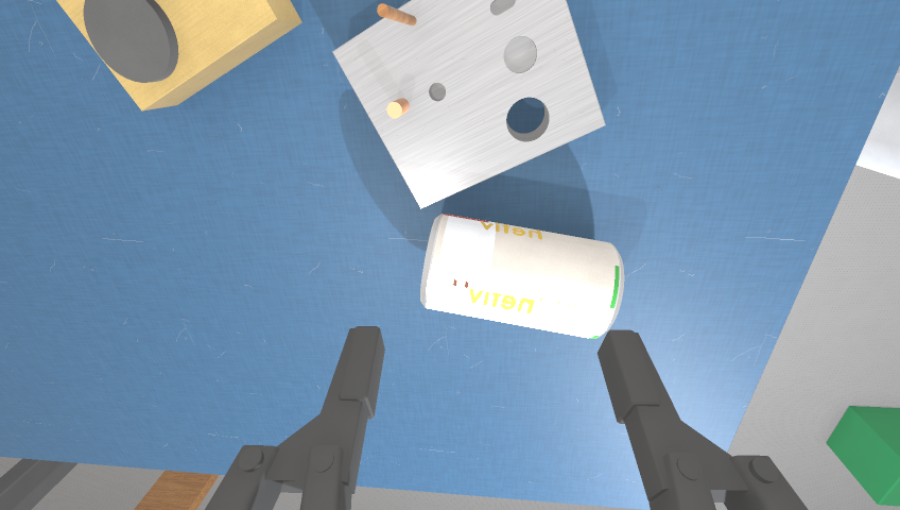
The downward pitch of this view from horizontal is 61°.
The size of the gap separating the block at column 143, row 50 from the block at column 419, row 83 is 31 mm.
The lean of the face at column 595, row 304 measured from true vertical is 75°.
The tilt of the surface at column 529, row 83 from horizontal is 0°.
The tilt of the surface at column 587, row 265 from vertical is 35°.
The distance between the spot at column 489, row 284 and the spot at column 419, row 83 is 123 mm.
